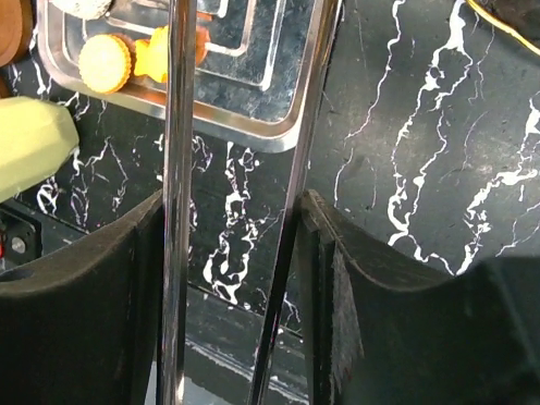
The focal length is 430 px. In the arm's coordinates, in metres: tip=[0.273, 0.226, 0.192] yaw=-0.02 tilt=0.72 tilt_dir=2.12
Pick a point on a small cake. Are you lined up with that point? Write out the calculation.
Small cake: at (106, 56)
Spot straight below the gripper: (345, 106)
Gap right in the picture ≈ -0.195 m
Gap up in the picture ≈ 0.028 m
Picture right, in the arm's axes = (cos(yaw), sin(yaw)) = (cos(-0.02), sin(-0.02)) = (1.000, -0.020)
Picture up, in the arm's axes = (-sin(yaw), cos(yaw)) = (0.020, 1.000)
Move = gap right * picture right + gap up * picture up = -0.195 * (1.000, -0.020) + 0.028 * (0.020, 1.000) = (-0.194, 0.032) m
Goal = tip + move = (0.273, 0.226) + (-0.194, 0.032) = (0.079, 0.258) m
Length of the move = sqrt((-0.194)^2 + 0.032^2) = 0.197 m
Lined up (within 0.02 m)? 0.197 >= 0.02, so no
